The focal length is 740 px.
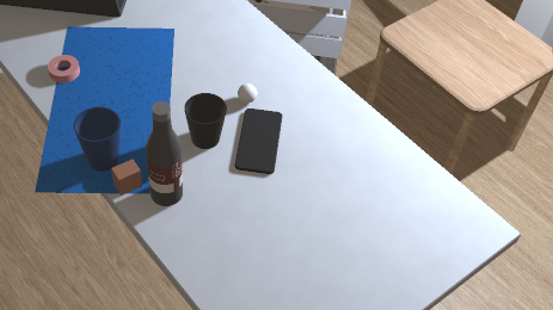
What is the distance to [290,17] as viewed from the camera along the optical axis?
105.86 inches

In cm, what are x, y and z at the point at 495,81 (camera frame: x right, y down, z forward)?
(66.2, -22.3, 229.6)

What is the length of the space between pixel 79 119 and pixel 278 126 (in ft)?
1.281

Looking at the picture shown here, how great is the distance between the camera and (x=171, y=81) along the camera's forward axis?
1.537 m

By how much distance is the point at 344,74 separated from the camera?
293.0 cm

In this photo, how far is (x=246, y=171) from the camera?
1.400 metres

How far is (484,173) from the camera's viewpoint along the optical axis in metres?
2.663

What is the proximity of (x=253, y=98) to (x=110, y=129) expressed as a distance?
30.1 centimetres

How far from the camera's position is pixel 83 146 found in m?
1.316

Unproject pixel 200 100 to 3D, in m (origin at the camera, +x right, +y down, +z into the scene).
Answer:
(-0.147, -0.104, 1.410)

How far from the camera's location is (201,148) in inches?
56.21

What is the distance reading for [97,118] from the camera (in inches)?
53.36

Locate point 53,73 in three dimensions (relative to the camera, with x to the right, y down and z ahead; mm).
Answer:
(-462, -169, 1501)

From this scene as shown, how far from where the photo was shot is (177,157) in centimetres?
124.8
